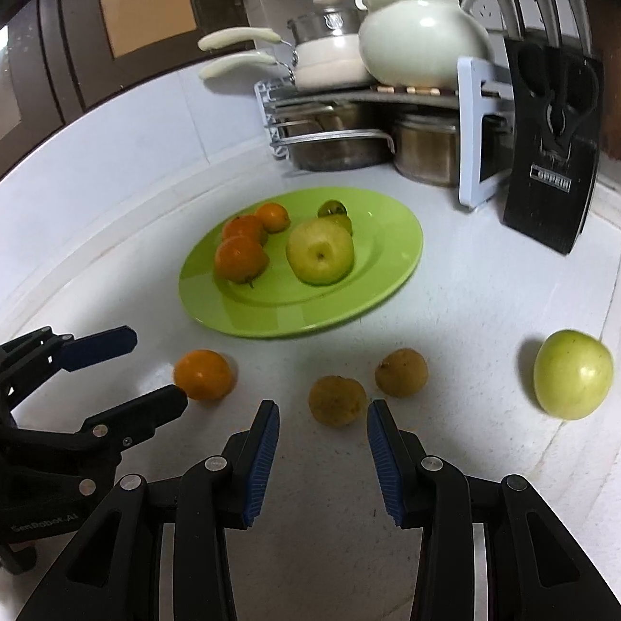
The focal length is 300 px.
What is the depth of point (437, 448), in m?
0.14
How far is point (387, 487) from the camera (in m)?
0.08
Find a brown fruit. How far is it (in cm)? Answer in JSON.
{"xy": [402, 374], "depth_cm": 14.5}
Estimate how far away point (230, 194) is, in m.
0.43
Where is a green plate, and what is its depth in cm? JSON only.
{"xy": [280, 305], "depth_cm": 21.6}
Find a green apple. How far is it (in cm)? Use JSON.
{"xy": [319, 249], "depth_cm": 19.8}
